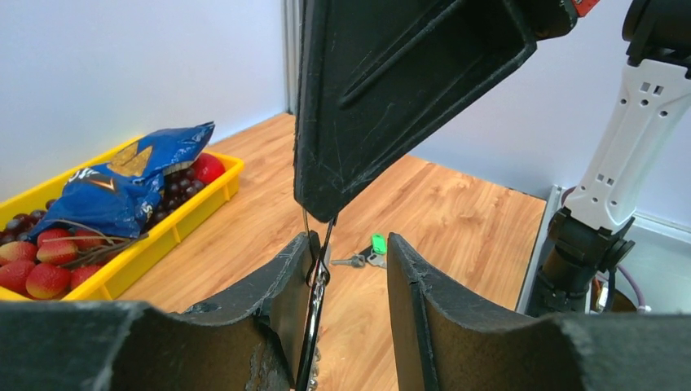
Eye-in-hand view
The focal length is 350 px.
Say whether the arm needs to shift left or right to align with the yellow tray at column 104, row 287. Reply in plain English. Left for the yellow tray.
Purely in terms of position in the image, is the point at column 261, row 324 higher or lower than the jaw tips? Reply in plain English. The point at column 261, row 324 is lower in the image.
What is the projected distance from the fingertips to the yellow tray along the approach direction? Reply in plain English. 4.1 inches.
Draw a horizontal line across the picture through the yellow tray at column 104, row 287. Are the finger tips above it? Yes.
